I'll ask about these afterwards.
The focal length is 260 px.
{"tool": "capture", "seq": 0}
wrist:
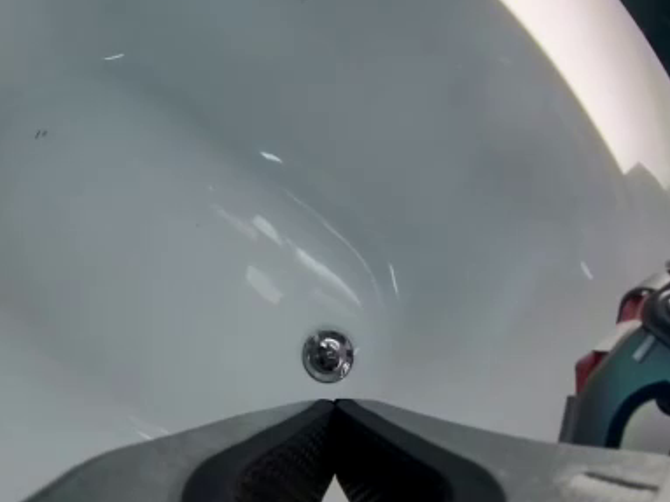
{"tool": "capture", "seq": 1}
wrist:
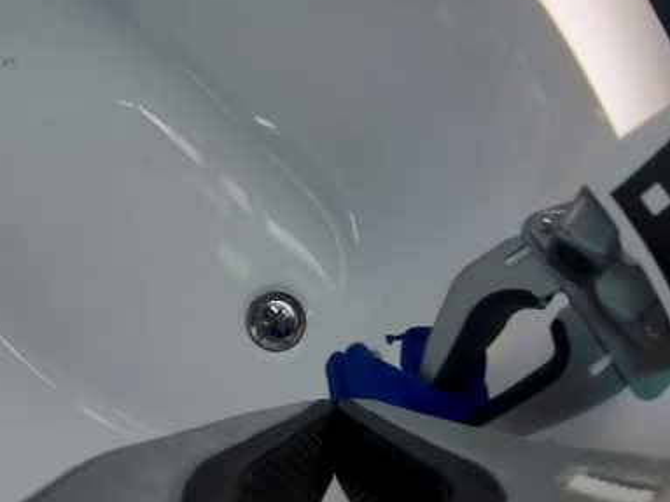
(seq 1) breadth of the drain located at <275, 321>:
67mm
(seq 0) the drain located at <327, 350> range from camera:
329mm
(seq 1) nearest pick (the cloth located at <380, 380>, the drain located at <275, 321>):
the cloth
